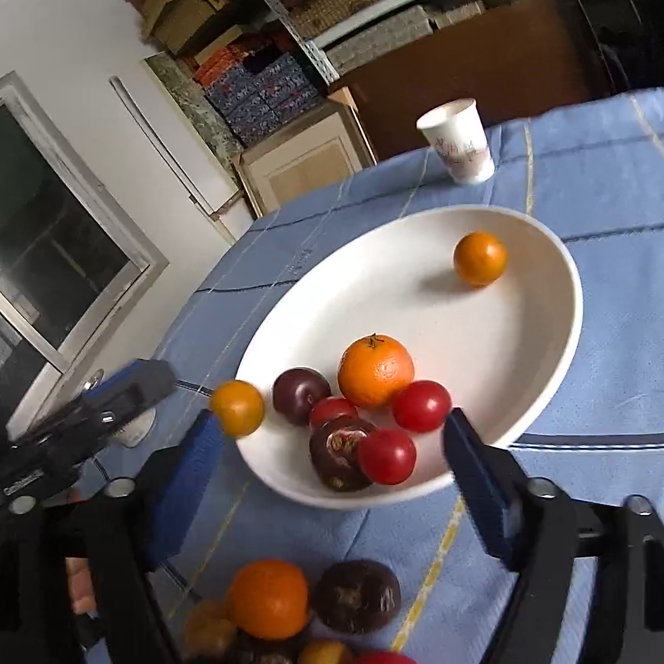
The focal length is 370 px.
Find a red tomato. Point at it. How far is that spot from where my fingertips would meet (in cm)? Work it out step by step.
Where the fingertips would meet: pixel (336, 420), depth ~ 12.9 cm
Red tomato: pixel (387, 455), depth ~ 15.8 cm
Forward = object depth - fingertip depth = 15.8 - 12.9 = 2.9 cm
Right of the fingertips ~ 2.3 cm
Down from the fingertips ~ 2.6 cm
Total distance = sqrt(forward**2 + right**2 + down**2) = sqrt(2.9**2 + 2.3**2 + 2.6**2) = 4.5 cm
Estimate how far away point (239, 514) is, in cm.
23.3
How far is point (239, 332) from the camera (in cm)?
43.1
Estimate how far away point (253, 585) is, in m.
0.140
